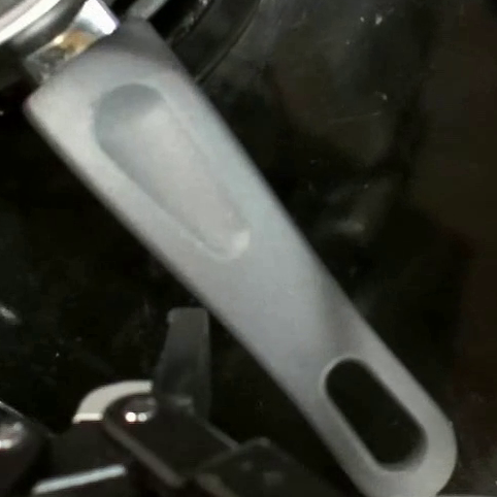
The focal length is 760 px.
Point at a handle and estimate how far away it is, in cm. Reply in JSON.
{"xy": [122, 113], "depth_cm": 19.5}
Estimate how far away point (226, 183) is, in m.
0.197
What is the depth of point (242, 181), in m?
0.198
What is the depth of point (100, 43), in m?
0.197
